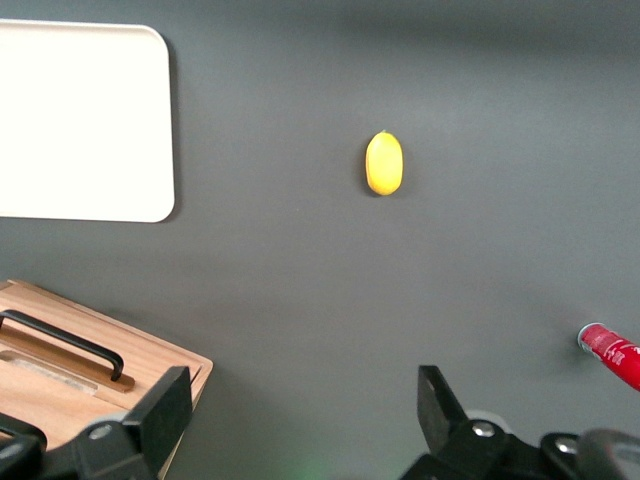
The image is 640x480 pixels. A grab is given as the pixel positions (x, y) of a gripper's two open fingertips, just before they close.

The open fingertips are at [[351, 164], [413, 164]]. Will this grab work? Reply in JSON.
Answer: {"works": true}

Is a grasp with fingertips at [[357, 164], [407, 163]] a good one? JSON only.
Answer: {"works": true}

